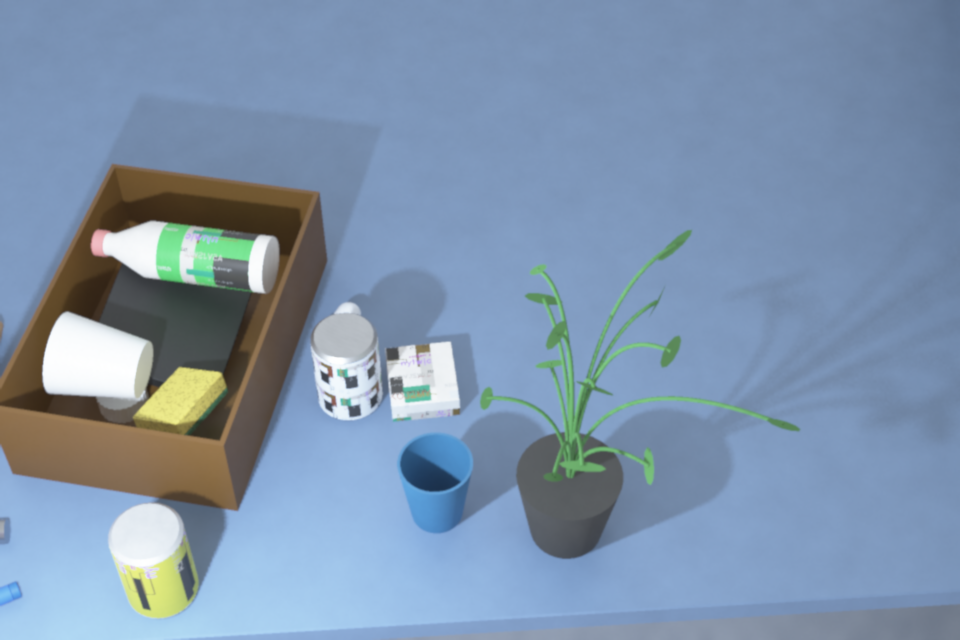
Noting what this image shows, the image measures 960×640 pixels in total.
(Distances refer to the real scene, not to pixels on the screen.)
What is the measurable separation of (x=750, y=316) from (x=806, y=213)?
19.9 centimetres

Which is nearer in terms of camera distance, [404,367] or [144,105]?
[404,367]

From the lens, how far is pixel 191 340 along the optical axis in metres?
1.711

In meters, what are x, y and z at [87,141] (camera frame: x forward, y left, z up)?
(2.002, 0.530, 0.241)

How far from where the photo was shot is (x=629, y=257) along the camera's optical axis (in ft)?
6.102

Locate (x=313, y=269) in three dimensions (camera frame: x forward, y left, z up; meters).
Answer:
(1.791, 0.201, 0.061)

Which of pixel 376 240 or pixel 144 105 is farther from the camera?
pixel 144 105

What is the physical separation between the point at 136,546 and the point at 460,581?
0.336m

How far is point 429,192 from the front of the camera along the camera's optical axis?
1.937 m

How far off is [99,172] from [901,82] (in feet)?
3.637

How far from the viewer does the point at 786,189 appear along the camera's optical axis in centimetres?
193.9

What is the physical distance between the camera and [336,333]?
64.34 inches

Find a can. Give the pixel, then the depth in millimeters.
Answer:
(347,366), 1615 millimeters

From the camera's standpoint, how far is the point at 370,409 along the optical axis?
1689 mm

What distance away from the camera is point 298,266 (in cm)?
171.8

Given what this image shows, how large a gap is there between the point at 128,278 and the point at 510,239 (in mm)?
476

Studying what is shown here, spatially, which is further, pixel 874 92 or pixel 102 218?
pixel 874 92

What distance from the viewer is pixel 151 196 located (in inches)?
71.70

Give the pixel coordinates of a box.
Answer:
(422, 381)
